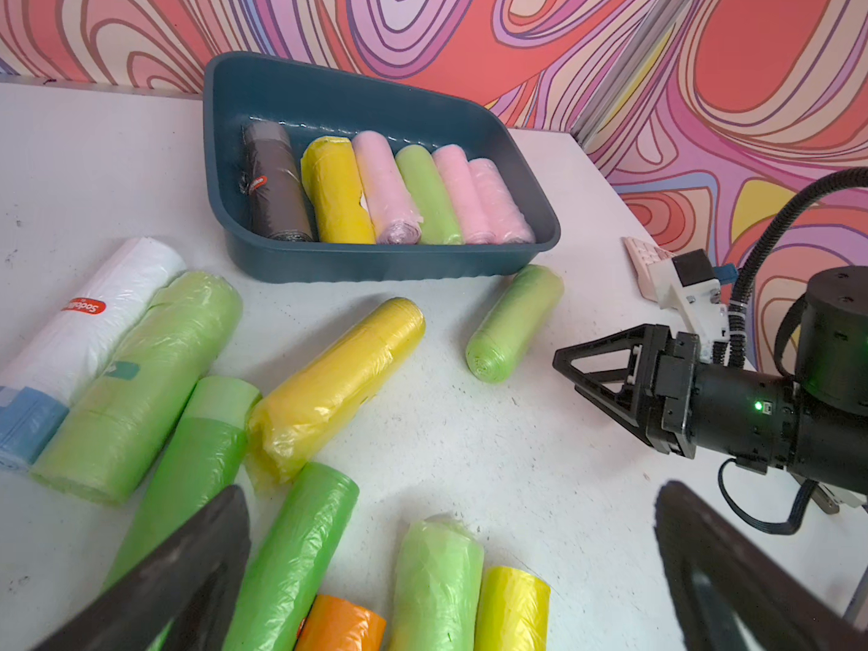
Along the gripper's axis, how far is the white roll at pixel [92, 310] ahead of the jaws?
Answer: Still 16.0 centimeters.
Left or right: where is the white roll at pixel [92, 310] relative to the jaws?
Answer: My answer: left.
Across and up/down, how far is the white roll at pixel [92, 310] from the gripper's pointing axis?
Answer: The gripper should go 22.4 centimeters to the left and 4.7 centimeters down.
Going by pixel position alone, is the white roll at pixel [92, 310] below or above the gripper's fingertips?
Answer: In the 2D image, the white roll at pixel [92, 310] is above the gripper's fingertips.
